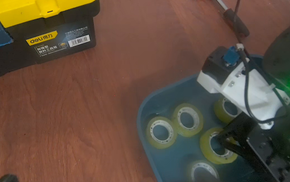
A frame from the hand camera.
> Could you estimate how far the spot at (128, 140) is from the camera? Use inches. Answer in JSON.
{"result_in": 13.2}
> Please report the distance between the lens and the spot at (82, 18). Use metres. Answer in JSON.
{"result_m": 0.282}
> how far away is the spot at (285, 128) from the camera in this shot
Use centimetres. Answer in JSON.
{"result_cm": 22.1}
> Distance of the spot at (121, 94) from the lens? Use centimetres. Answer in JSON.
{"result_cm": 36.2}
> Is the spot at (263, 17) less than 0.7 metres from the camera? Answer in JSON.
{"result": true}
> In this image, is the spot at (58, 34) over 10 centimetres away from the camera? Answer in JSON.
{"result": true}
